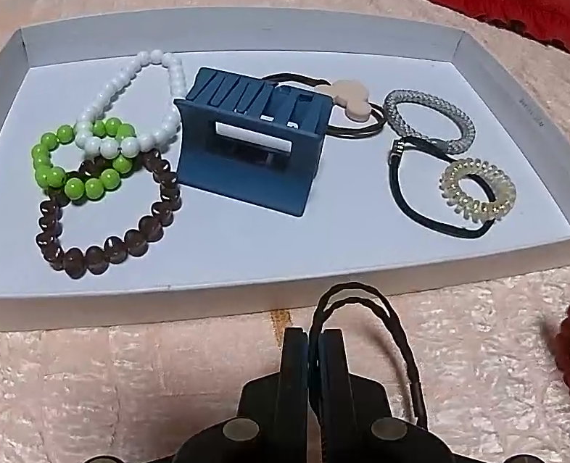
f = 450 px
the surface at 62,367 depth from viewpoint	14.6 cm.
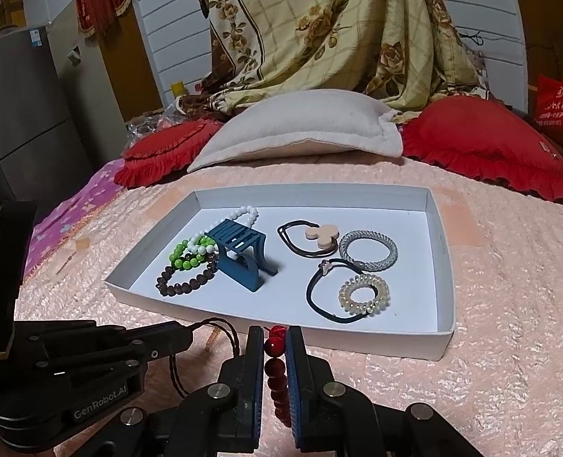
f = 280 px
the surface at 43,318 depth from viewpoint	27.8 cm.
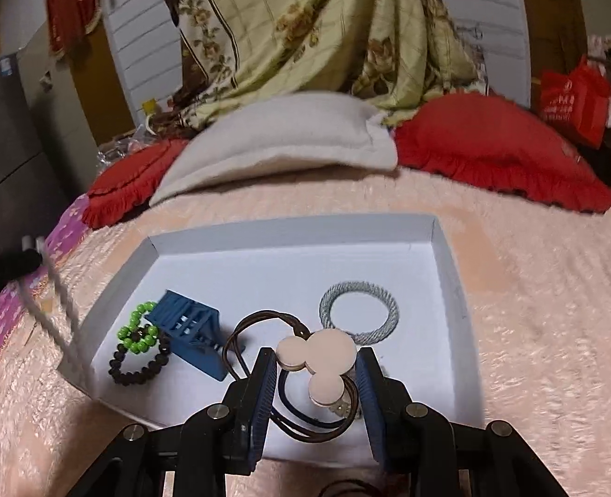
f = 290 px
the surface at 507,168 depth from viewpoint	31.5 cm.
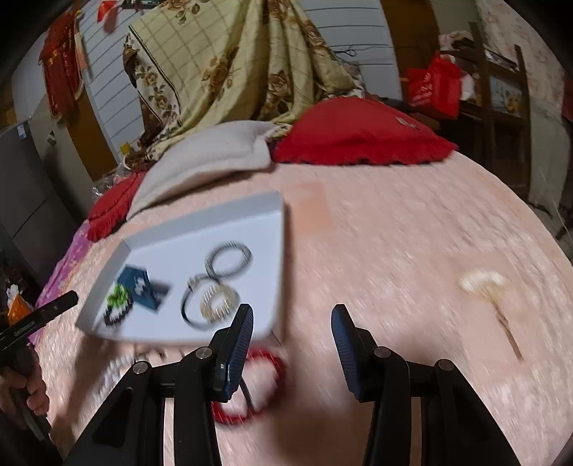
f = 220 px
the surface at 223,97 depth from viewpoint	74.5 cm.
